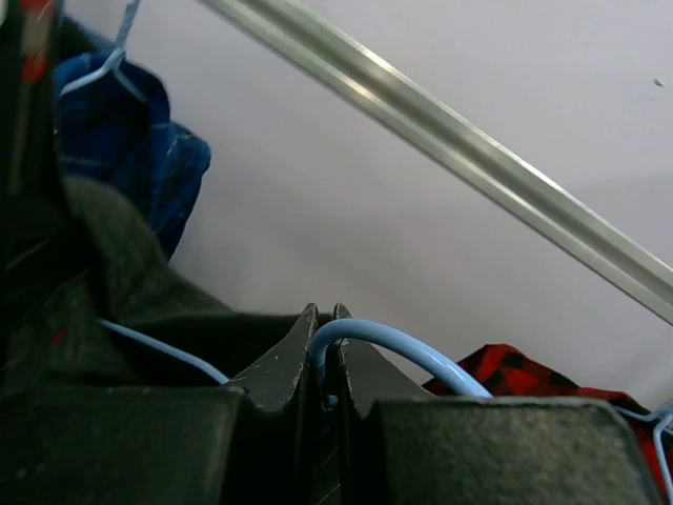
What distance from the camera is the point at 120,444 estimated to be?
0.103 feet

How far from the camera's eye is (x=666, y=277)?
27.5 cm

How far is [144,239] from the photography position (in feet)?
0.667

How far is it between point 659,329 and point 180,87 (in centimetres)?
78.2

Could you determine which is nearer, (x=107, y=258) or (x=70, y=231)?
(x=70, y=231)

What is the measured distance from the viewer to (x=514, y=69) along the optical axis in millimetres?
546

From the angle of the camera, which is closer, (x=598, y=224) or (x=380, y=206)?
(x=598, y=224)

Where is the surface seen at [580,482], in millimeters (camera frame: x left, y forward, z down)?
(-18, 30, 17)

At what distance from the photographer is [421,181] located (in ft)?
1.888

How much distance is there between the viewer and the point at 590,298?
0.610 meters

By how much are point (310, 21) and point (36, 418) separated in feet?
0.845

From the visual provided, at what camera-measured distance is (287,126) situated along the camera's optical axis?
56.0 centimetres

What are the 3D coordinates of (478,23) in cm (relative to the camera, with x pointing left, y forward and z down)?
(-18.6, 53.3, -30.3)

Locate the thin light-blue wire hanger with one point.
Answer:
(400,341)

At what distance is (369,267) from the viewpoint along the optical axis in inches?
24.51

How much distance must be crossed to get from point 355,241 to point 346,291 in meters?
0.083

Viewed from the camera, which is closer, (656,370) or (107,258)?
(107,258)

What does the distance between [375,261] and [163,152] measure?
0.361 metres
